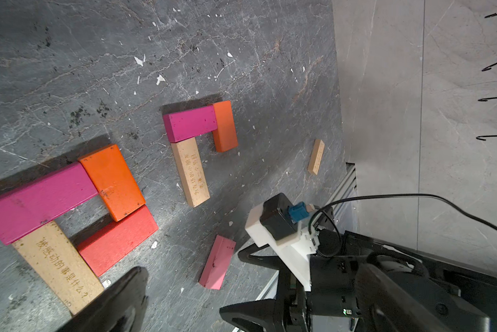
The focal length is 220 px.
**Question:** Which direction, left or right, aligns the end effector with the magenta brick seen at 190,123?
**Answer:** Left.

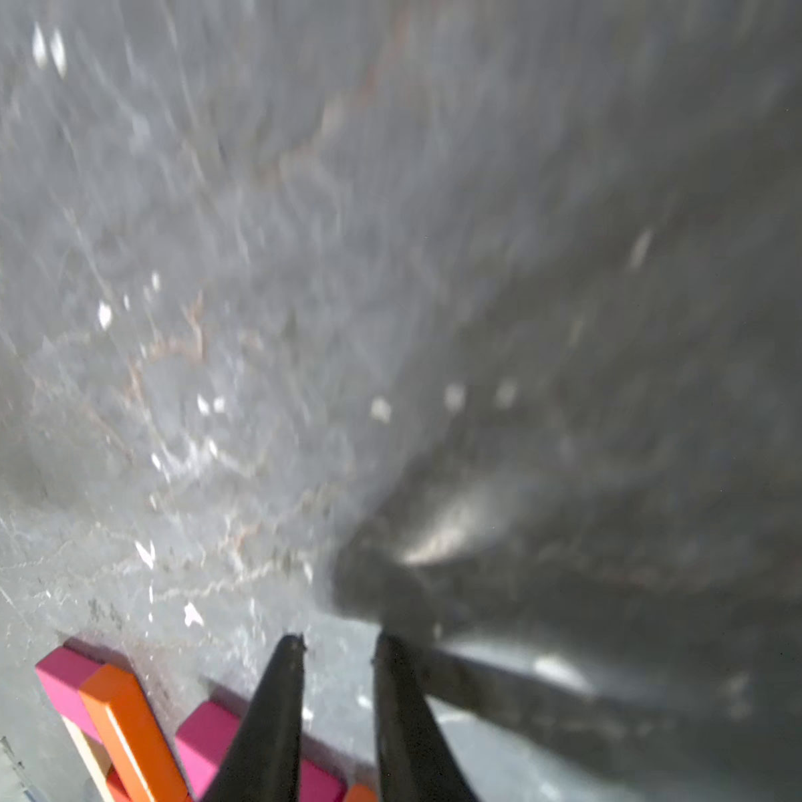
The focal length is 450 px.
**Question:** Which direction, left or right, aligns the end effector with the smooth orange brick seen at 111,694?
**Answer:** Left.

